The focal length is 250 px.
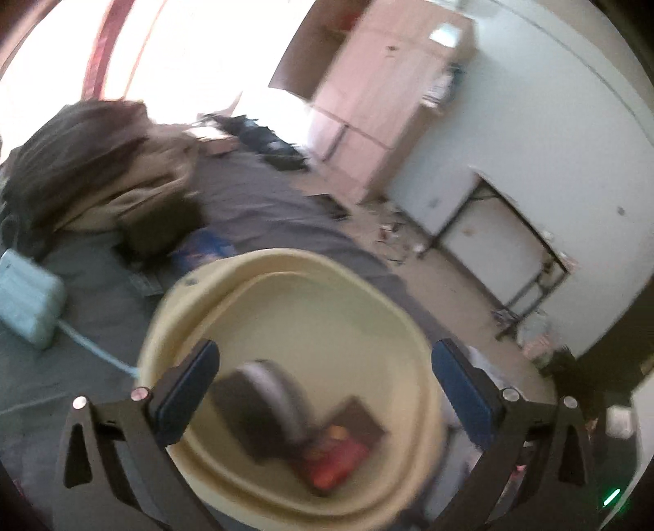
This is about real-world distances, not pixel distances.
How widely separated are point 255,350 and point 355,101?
1742 mm

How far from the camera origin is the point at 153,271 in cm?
20.4

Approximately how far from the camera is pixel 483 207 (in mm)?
1603

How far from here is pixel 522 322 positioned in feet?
5.113

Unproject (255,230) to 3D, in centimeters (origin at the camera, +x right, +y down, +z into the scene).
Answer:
(-8.6, -4.7, 30.8)

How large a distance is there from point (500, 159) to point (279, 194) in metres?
1.817

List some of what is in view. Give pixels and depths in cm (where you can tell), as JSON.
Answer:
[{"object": "white band", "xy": [267, 382]}, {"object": "black-framed table", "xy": [522, 216], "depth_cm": 114.3}, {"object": "cream plastic basin", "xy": [360, 286], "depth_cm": 27.3}, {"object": "wooden wardrobe", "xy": [380, 102], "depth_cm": 135.8}, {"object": "cable", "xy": [97, 351]}]

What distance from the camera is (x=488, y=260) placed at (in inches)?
66.99

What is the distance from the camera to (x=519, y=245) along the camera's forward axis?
1.504m

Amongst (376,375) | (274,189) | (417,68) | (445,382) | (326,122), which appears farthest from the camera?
(326,122)

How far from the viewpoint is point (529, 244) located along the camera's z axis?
4.734 ft

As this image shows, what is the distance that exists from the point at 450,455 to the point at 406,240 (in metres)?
1.635

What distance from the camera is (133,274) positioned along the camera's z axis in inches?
7.61

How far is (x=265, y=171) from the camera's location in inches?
16.67

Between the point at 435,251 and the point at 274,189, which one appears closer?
the point at 274,189

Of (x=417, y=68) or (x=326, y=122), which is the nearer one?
(x=417, y=68)

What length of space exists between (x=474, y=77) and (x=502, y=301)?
71.52 inches

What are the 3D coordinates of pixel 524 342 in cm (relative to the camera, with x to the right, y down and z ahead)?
(163.2, 61.1, 148.3)
